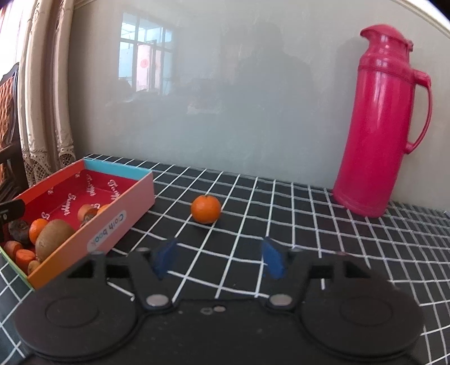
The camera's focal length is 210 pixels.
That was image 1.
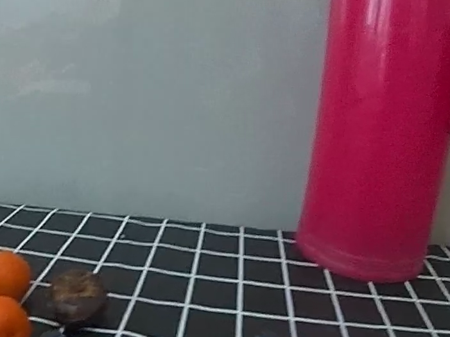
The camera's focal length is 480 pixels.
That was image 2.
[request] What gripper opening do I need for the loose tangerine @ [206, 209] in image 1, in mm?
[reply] The loose tangerine @ [206, 209] in image 1: about 43mm.
